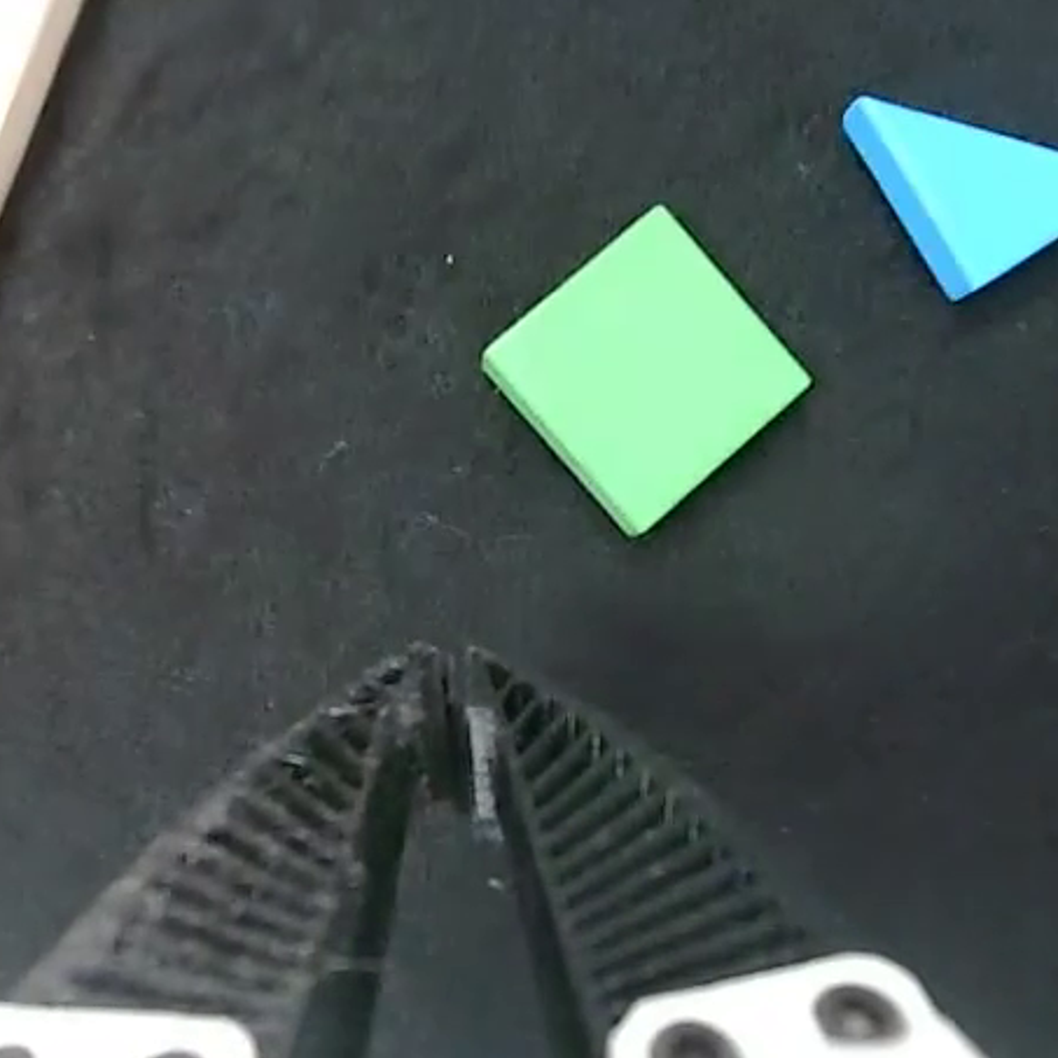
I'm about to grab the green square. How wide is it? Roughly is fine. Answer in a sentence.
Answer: The width across the green square works out to 0.04 m.
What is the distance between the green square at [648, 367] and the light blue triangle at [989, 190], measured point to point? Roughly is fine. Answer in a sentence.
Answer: The direct distance between the green square and the light blue triangle works out to 0.06 m.
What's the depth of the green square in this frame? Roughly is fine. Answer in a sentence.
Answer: The green square appears at a camera distance of 0.16 m.
